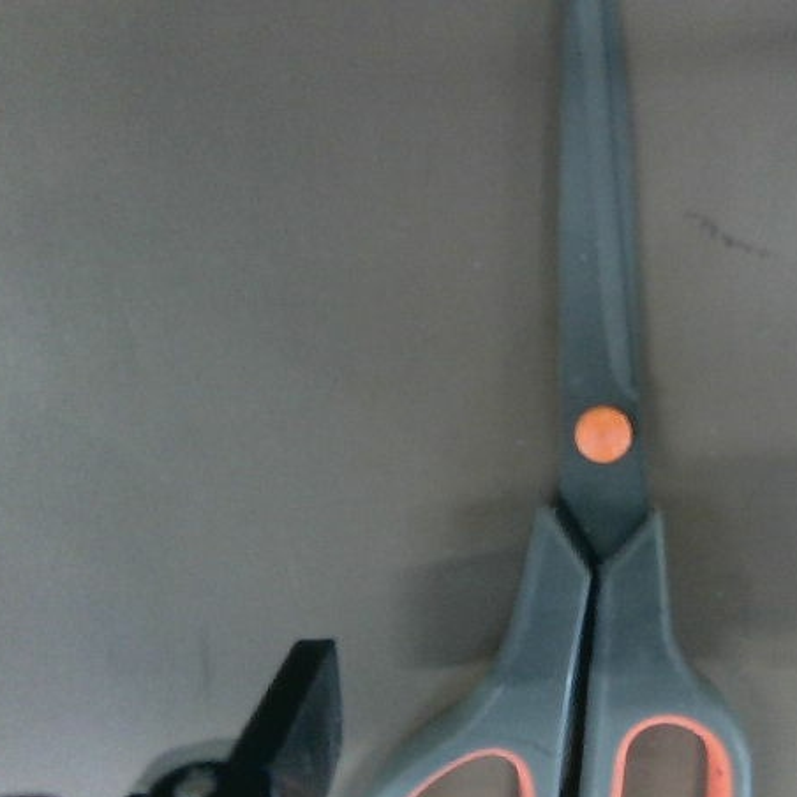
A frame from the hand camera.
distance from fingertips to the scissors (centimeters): 1
